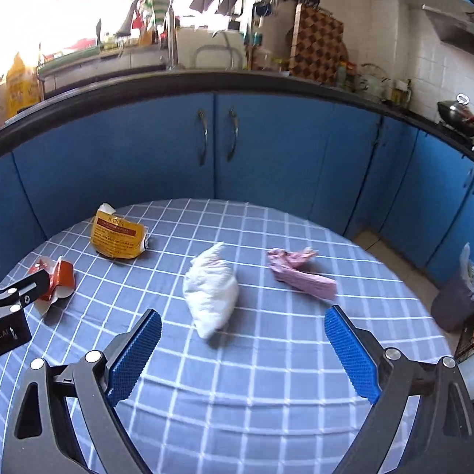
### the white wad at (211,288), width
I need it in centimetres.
5 centimetres

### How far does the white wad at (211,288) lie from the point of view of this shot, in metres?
0.17 metres

